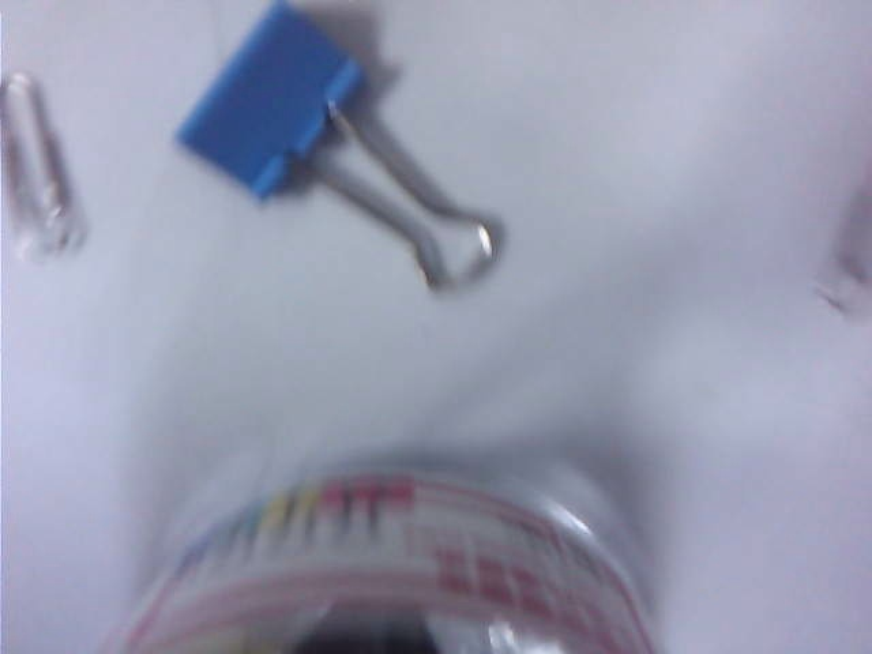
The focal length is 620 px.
- Viewed from the camera, which direction does the paperclip move if it trades places with the blue clip: right or left?
= right
- A point one quarter of the way from the paperclip toward the blue clip lies on which side of the paperclip, right or left?
= right
